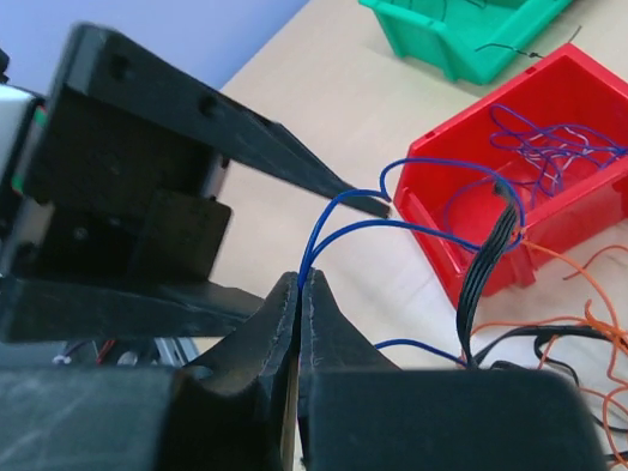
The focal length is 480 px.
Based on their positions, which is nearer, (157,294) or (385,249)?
(157,294)

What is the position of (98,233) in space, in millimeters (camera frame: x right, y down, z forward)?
(-83, -1, 183)

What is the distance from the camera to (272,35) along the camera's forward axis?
79.4cm

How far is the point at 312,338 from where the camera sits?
0.297 feet

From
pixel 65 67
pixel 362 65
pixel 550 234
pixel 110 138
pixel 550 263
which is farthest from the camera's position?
pixel 362 65

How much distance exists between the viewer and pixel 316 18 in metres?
0.696

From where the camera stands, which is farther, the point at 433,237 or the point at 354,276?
the point at 354,276

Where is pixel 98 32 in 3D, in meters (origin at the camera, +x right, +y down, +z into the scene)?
(-0.068, -0.064, 0.148)

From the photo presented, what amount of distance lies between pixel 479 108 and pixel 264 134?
0.241 metres

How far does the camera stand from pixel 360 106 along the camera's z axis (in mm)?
546

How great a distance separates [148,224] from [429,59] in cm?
41.4

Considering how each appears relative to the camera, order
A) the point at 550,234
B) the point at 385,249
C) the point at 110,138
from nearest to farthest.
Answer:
the point at 110,138 < the point at 550,234 < the point at 385,249

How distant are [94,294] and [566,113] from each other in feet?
1.170

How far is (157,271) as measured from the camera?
0.199m

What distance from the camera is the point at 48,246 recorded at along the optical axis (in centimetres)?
17.0

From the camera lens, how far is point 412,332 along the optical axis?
0.379 meters

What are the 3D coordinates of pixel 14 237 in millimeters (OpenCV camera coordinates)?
(-104, 1, 164)

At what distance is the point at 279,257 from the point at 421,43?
0.269 m

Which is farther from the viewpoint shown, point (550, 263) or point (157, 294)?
point (550, 263)

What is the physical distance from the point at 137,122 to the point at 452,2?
49.0cm

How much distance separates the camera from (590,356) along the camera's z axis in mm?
306

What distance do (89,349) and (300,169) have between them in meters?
0.499

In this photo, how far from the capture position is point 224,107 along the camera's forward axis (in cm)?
17.2
